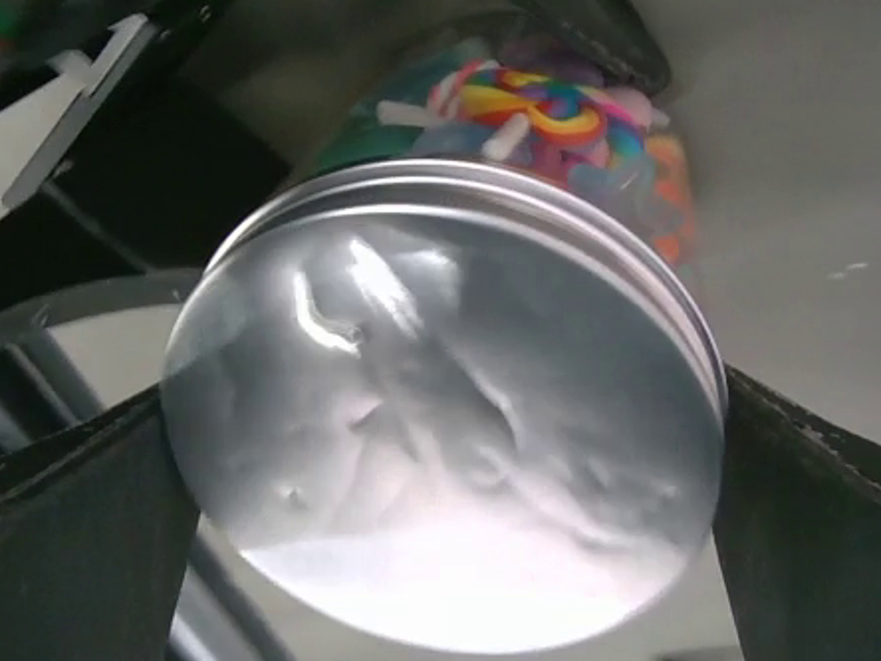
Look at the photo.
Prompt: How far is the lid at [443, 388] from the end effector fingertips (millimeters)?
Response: The fingertips are 45 mm from the lid at [443, 388].

